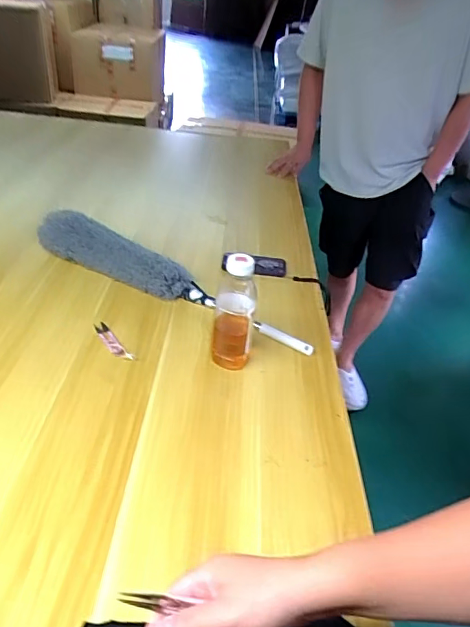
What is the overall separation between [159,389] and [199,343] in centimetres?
17.2

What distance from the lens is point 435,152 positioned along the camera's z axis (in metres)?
1.453

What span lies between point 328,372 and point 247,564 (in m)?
0.516

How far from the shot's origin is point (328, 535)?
0.607 m

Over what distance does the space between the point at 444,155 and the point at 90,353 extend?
1.253 m

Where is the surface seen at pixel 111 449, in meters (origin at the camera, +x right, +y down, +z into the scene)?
(-0.178, 0.197, 0.683)

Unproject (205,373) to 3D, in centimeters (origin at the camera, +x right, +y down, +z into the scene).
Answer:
(-5.0, 10.1, 79.2)

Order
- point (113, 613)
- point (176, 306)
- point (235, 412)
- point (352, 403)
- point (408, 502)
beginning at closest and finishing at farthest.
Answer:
point (113, 613), point (235, 412), point (176, 306), point (408, 502), point (352, 403)

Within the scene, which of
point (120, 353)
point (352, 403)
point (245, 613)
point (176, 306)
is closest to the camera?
point (245, 613)

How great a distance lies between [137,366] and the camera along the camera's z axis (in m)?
0.792

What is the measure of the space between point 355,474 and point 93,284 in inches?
25.10

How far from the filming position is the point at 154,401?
2.265 ft

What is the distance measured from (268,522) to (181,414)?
0.189m

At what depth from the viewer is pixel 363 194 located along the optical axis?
168.7 cm

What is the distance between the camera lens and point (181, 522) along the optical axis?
59.3 centimetres

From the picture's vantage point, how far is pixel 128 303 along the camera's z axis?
3.093 feet

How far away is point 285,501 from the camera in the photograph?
63.0 cm

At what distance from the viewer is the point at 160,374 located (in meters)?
0.736

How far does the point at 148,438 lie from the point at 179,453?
0.048 metres

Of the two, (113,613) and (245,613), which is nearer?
(245,613)

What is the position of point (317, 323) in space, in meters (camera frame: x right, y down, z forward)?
(0.170, 0.021, 0.981)

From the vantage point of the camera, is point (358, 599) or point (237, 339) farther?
point (237, 339)

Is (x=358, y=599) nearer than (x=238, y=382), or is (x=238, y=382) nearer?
(x=358, y=599)
